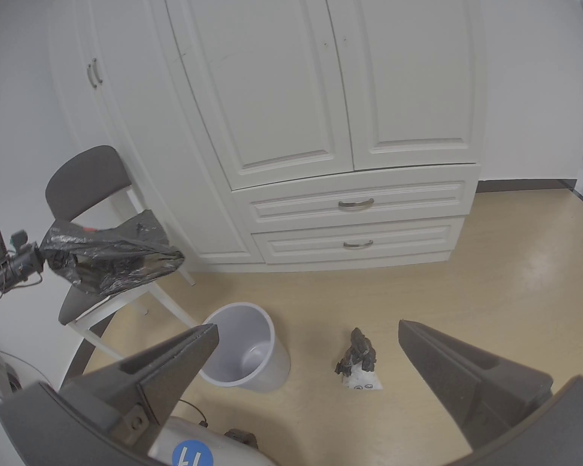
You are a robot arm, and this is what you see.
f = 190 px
> I'd like the distance from the camera to pixel [244, 396]. [centimeters]
about 51.5 centimetres
> How much distance separates the camera from pixel [367, 99]? [centimeters]
about 39.5 centimetres
> Check which of pixel [211, 190] and pixel [363, 271] is farther from the camera.
pixel [363, 271]
> What distance is pixel [357, 223] from the camera at? [centimeters]
about 62.9 centimetres
> Can you tell if pixel [311, 260] is closer to the camera than pixel [227, 347]?
no
> What's the distance between pixel [367, 99] and pixel [357, 223]? [centimeters]
about 37.8 centimetres
